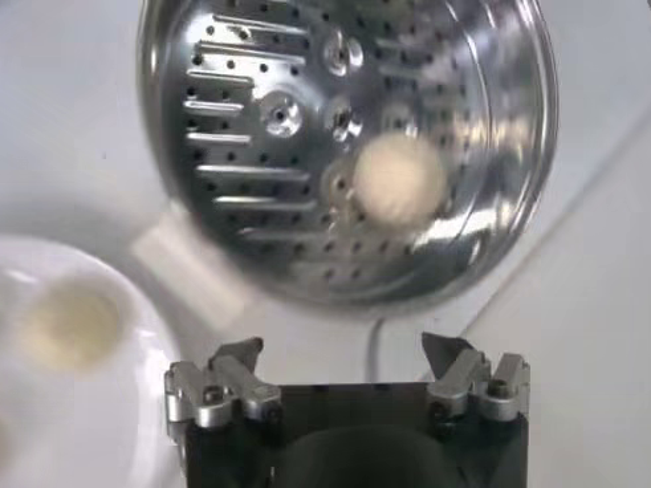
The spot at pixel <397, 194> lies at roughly 33.3 centimeters from the camera.
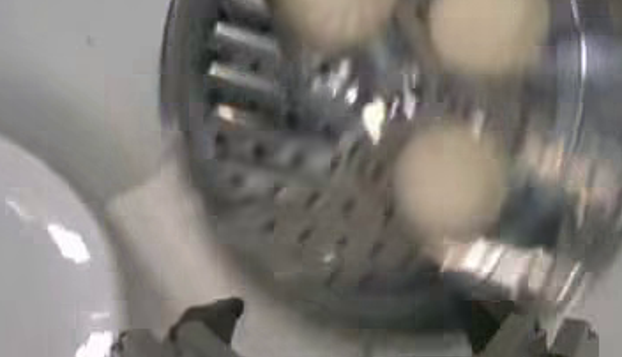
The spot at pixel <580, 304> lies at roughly 61.8 centimeters from the camera.
